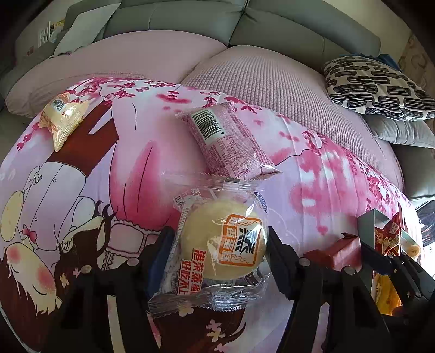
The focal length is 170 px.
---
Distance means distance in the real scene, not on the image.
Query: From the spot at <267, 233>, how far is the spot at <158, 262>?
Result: 66 mm
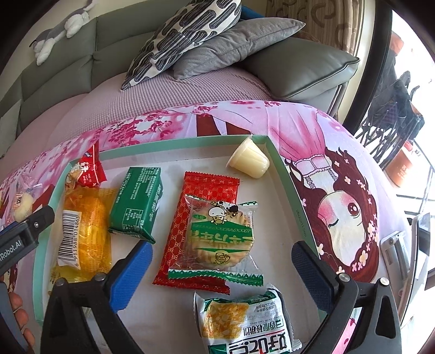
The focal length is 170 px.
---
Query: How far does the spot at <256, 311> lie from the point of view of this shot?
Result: 89 mm
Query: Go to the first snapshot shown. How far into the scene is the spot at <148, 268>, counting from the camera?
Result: 70 mm
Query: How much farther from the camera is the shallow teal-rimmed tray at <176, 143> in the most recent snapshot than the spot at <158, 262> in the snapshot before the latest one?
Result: 110 mm
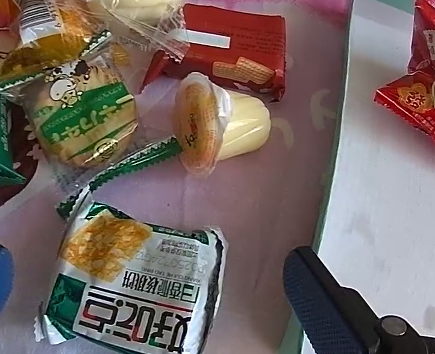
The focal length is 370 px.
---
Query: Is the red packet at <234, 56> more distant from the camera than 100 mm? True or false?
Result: True
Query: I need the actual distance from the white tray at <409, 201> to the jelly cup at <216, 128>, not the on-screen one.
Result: 112 mm
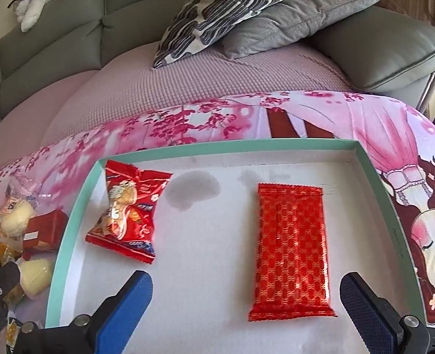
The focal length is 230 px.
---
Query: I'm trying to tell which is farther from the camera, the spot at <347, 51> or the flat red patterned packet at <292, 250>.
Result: The spot at <347, 51>
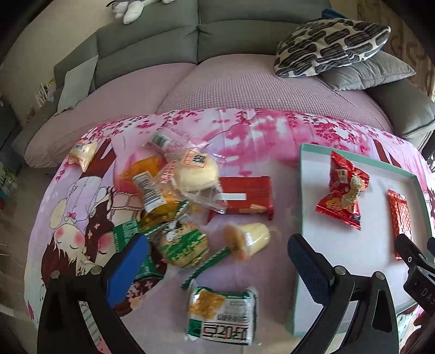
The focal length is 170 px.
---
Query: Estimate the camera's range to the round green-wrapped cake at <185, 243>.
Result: 156 mm
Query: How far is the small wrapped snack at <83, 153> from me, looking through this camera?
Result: 247 mm
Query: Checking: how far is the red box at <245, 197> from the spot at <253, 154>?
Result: 89 mm
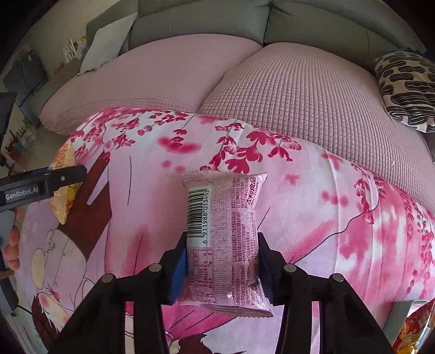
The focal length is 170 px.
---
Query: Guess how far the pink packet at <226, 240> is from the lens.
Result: 93 mm
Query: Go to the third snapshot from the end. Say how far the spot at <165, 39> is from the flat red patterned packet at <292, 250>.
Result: 492 mm
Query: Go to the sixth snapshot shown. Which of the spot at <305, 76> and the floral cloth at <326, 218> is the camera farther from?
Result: The spot at <305, 76>
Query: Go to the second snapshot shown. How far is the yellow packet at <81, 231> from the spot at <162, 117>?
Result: 223 mm
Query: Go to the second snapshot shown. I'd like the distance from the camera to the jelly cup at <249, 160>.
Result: 168 mm
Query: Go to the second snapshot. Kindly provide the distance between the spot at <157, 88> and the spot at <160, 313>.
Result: 431 mm
